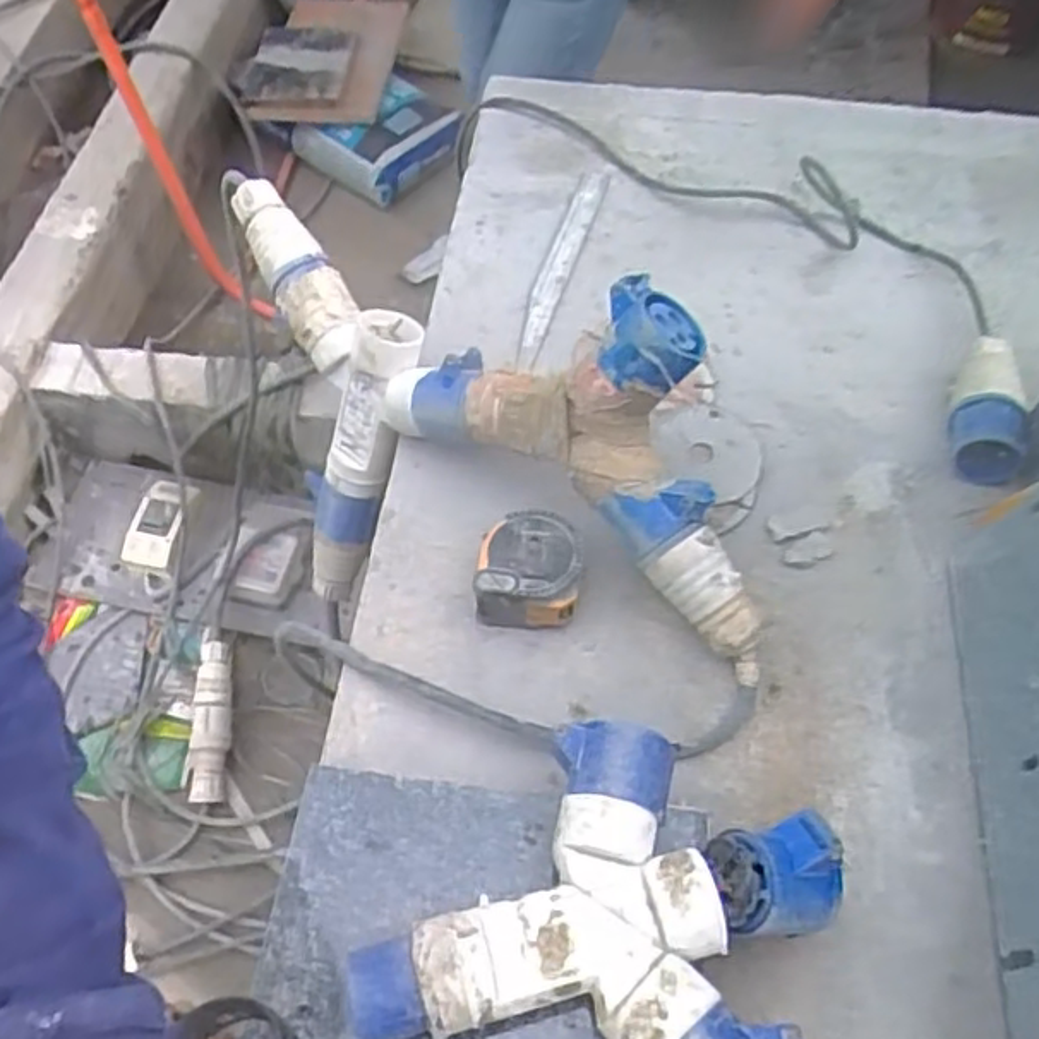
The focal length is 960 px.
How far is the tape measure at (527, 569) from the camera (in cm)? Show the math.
Endpoints: (528, 510), (528, 629)
Physical size ≈ 7.6 cm
Apparent size = 629 - 510 = 119 px
Depth = focal length · physical size / apparent size = 960 · 7.6 / 119 = 61.3 cm
